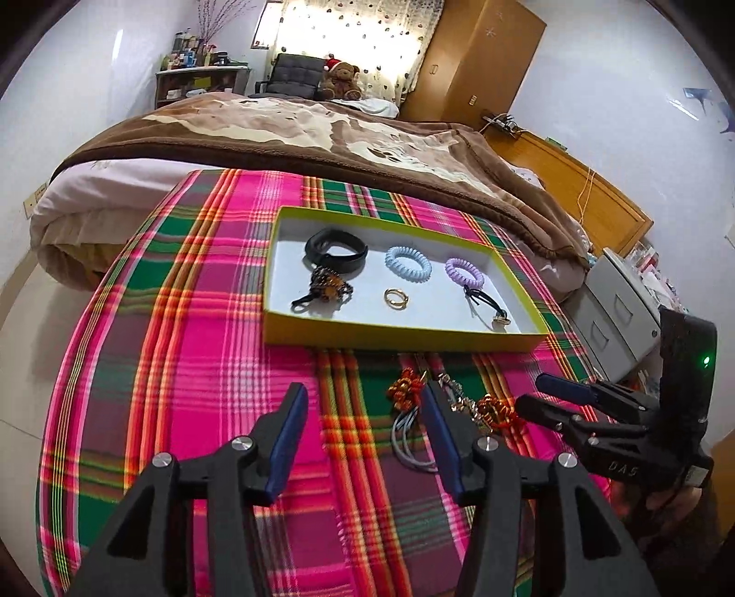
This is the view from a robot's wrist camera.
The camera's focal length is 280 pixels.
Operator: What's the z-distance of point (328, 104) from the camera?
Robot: 1405mm.
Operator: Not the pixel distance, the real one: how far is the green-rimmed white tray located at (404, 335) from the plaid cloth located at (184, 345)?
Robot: 159mm.
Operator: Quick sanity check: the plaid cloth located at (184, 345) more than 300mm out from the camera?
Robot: No.
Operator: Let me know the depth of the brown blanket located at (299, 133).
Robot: 759mm.
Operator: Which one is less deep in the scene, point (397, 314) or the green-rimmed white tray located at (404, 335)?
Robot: The green-rimmed white tray located at (404, 335).
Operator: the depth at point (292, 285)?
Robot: 236mm.
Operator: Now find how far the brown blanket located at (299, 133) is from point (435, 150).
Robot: 812mm.
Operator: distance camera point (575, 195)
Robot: 1092mm.
